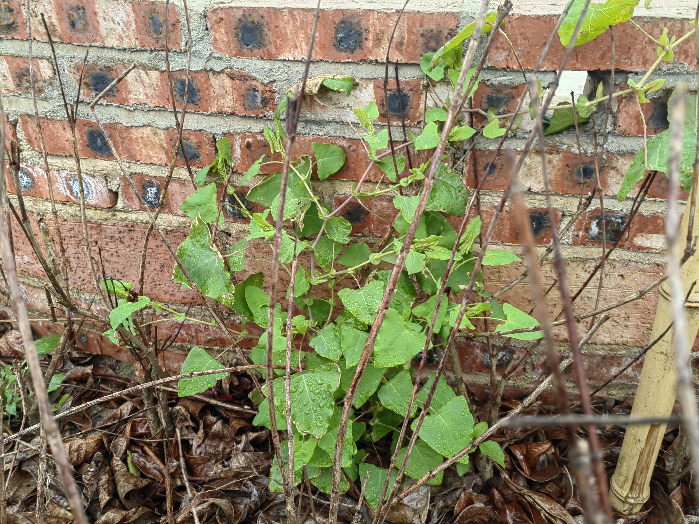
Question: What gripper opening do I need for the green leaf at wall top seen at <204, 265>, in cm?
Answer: I'd say 5.0 cm.

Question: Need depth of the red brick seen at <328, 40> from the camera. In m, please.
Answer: Estimated at 0.650 m.

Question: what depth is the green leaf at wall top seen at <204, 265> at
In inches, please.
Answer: That's 24.1 in.

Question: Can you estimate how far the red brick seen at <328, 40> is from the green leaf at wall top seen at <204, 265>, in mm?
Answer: My estimate is 253 mm.

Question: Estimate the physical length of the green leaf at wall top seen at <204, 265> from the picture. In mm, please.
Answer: 83 mm.

